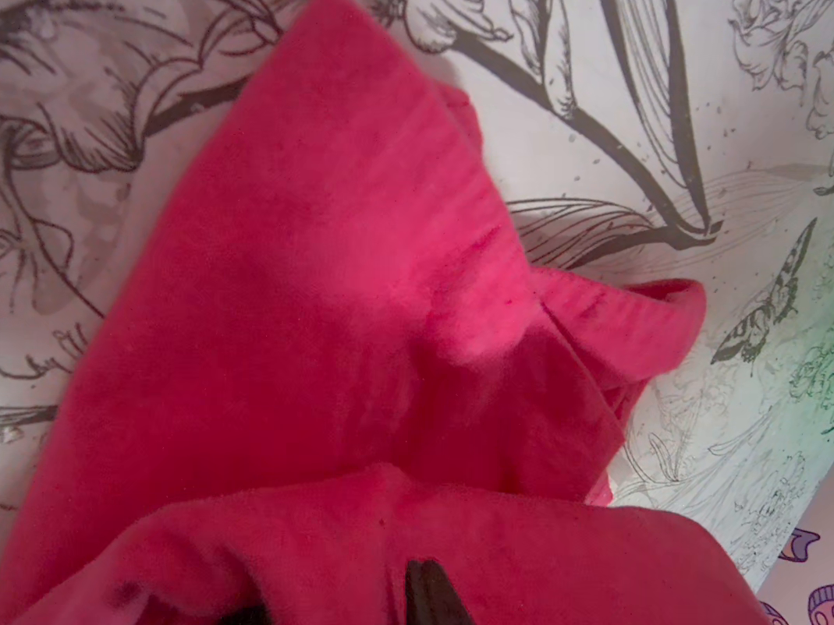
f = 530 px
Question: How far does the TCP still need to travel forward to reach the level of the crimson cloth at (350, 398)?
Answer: Something like 47 mm.

